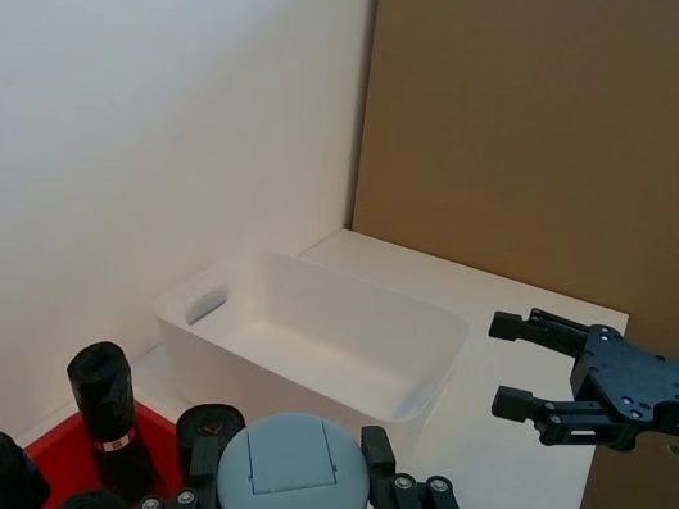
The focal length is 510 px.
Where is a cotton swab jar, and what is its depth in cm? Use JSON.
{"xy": [288, 487], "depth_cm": 16.6}
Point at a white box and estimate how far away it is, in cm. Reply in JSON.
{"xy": [313, 333], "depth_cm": 66.2}
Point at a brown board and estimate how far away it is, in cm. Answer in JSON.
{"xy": [525, 154], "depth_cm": 74.4}
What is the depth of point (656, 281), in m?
0.708
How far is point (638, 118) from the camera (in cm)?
65.0
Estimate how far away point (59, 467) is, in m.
0.443
